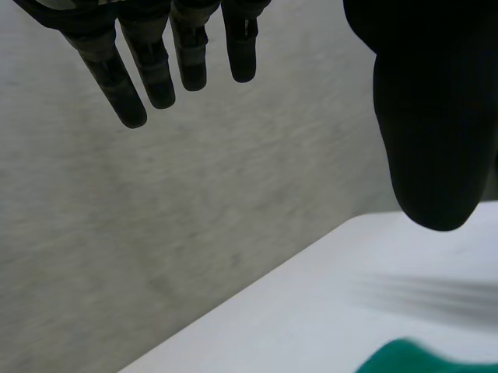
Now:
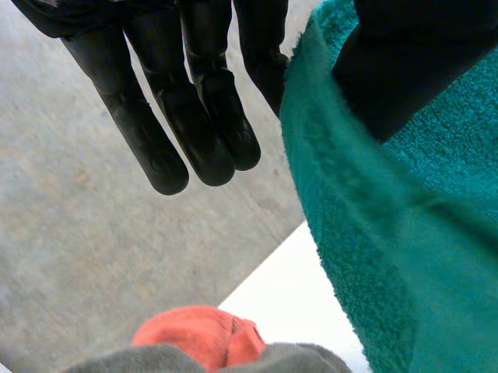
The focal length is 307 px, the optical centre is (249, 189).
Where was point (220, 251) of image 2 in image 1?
[75, 337]
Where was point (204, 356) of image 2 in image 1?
out of view
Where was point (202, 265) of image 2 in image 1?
[39, 354]
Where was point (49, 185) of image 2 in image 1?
out of view
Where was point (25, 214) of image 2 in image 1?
out of view
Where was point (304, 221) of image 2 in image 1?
[200, 318]
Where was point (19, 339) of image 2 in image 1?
out of view
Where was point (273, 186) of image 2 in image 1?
[173, 266]
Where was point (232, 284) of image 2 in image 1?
out of view
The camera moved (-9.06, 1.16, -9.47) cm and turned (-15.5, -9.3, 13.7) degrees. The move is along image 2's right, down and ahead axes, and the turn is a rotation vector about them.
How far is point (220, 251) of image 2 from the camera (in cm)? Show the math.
Match in image 1: (75, 337)
Lens distortion: small
Corrected for the turn = (75, 337) rotated by (15.5, 9.3, -13.7) degrees = (172, 264)
Parallax in x = 172 - 220 = -48 px
Pixels from centre = 172 - 249 = -77 px
Depth = (focal length * move right - pixels from centre * move ahead) / parallax = (307 * (-9.06) - (-77) * (-9.47)) / (-48) = (-2781.42 - 729.19) / (-48) = -3510.61 / (-48) = 73.1 cm
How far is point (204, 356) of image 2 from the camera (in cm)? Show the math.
Match in image 1: out of view, so can't triangulate
Depth ~ 36.0 cm
